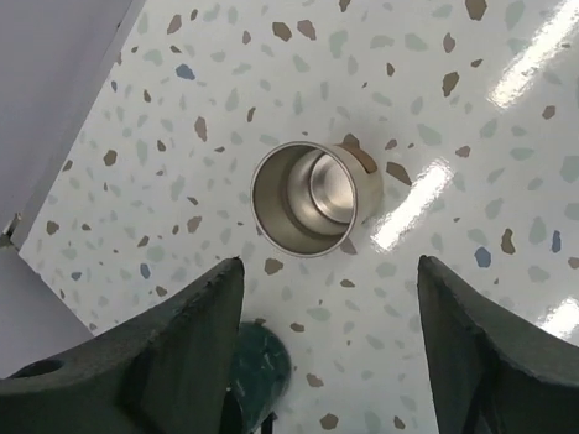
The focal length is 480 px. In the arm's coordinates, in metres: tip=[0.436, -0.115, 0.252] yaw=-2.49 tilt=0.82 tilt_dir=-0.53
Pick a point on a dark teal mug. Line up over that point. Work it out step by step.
Dark teal mug: at (245, 385)
Spot straight below the gripper: (456, 189)
Error right in the picture: about -0.142 m
Error up in the picture: about -0.148 m
Picture right, in the arm's axes = (cos(yaw), sin(yaw)) = (cos(-2.49), sin(-2.49)) = (-0.795, -0.606)
Picture up, in the arm's axes = (-sin(yaw), cos(yaw)) = (0.606, -0.795)
Move = error right * picture right + error up * picture up = -0.142 * (-0.795, -0.606) + (-0.148) * (0.606, -0.795) = (0.023, 0.204) m
Target = tip + move = (0.436, -0.115) + (0.023, 0.204) = (0.459, 0.089) m
Distance to move = sqrt(0.023^2 + 0.204^2) = 0.205 m
Lined up before the move (within 0.02 m)? 0.205 >= 0.02, so no
